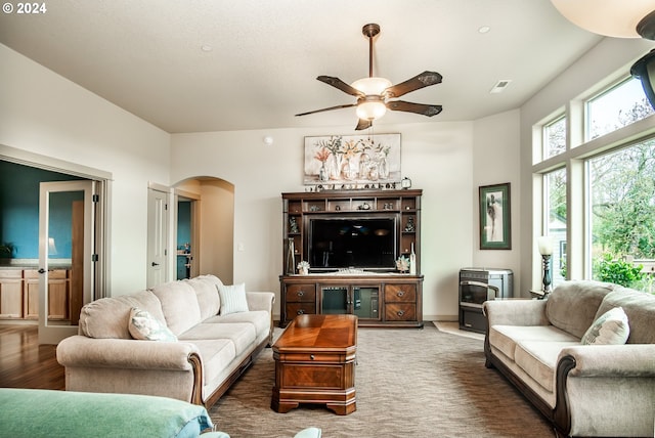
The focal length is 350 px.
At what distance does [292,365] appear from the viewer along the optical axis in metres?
2.66

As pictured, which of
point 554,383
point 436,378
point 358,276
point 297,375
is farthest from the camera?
point 358,276

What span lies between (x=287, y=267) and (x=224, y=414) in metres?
2.86

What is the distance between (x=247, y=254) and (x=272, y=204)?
95cm

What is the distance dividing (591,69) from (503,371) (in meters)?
3.06

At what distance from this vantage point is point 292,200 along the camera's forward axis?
18.2ft

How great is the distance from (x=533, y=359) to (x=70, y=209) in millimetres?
5555

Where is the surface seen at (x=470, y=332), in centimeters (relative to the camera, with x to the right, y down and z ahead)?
(202, 160, 489)

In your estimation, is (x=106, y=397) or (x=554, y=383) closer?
(x=106, y=397)

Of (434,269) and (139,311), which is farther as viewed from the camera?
(434,269)

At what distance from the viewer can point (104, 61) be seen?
355cm

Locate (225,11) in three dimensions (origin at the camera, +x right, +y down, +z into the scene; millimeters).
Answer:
(-814, -1657, 2766)

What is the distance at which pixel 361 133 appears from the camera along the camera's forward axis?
5656mm

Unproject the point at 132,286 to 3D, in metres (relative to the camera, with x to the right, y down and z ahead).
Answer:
(-2.83, 0.97, 5.03)

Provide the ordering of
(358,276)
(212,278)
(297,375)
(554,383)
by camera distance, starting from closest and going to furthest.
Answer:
(554,383) → (297,375) → (212,278) → (358,276)

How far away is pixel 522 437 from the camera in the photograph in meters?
2.29

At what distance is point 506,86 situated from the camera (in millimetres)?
4246

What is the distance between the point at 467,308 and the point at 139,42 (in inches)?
199

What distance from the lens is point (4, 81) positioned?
3232 millimetres

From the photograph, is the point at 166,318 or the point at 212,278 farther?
the point at 212,278

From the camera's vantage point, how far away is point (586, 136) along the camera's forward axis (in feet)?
12.0

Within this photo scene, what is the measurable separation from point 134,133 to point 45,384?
344cm

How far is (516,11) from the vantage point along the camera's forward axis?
2.79 metres
